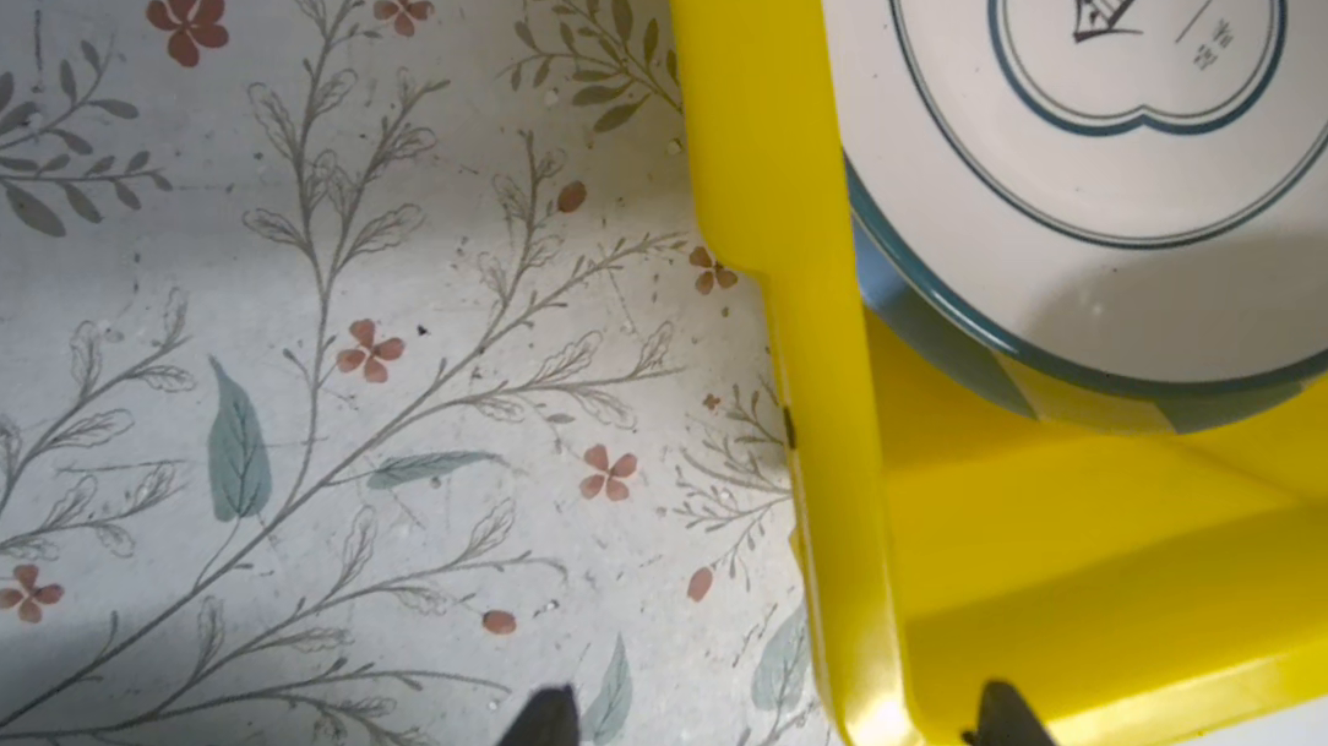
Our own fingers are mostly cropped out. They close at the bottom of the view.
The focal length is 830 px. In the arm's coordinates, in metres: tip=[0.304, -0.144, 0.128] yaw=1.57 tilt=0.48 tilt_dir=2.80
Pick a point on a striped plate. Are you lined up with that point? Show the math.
Striped plate: at (940, 330)
Spot straight below the gripper: (680, 473)
Gap right in the image ≈ 0.057 m
Gap up in the image ≈ 0.035 m
Image right, in the arm's axes = (cos(yaw), sin(yaw)) = (cos(1.57), sin(1.57)) = (0.001, 1.000)
Image up, in the arm's axes = (-sin(yaw), cos(yaw)) = (-1.000, 0.001)
Move = gap right · image right + gap up · image up = 0.057 · (0.001, 1.000) + 0.035 · (-1.000, 0.001) = (-0.035, 0.057) m
New position = tip + move = (0.304, -0.144) + (-0.035, 0.057) = (0.269, -0.087) m
Length of the move = √((-0.035)² + 0.057²) = 0.067 m
Lined up (within 0.02 m)? 0.067 ≥ 0.02, so no
